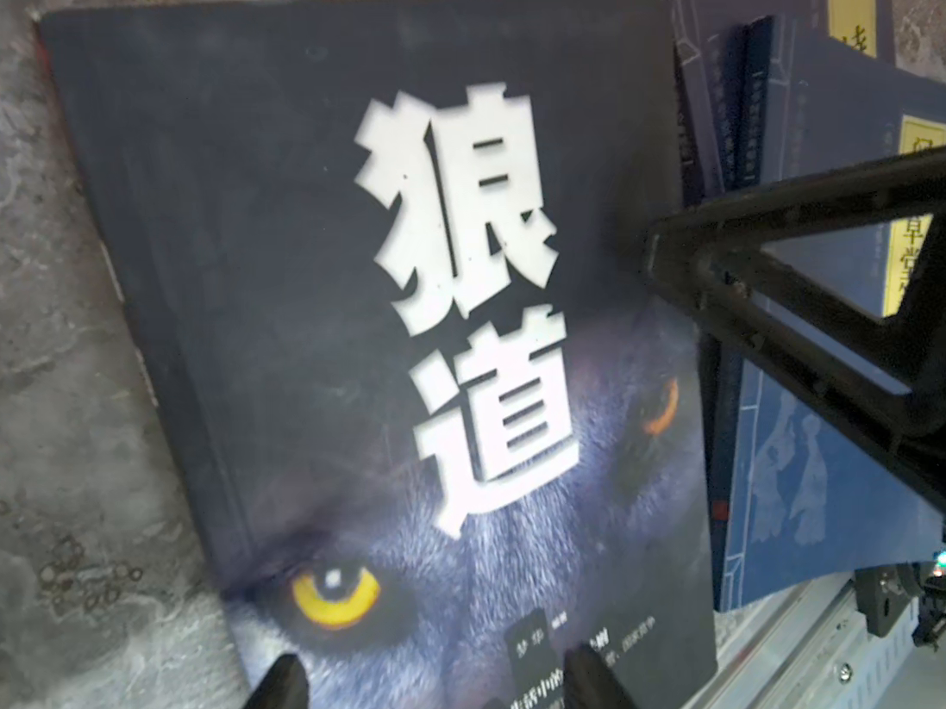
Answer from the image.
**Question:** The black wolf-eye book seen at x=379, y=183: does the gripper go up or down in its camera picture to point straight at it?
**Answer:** Up

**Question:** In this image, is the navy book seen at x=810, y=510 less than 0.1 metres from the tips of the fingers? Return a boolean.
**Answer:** False

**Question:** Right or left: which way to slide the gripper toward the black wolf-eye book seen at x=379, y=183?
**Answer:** Left

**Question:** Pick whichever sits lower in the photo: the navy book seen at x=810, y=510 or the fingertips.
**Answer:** The fingertips

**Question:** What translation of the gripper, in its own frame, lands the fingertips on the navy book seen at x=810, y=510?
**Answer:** Right: 0.137 metres, down: 0.058 metres and forward: 0.101 metres

